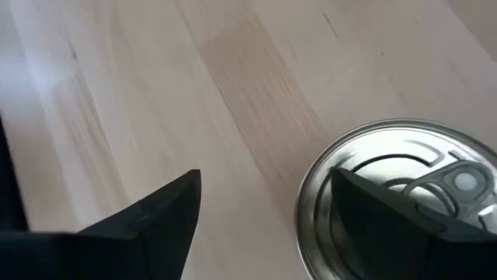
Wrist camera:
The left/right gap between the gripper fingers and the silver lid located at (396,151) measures 5 cm to the right.
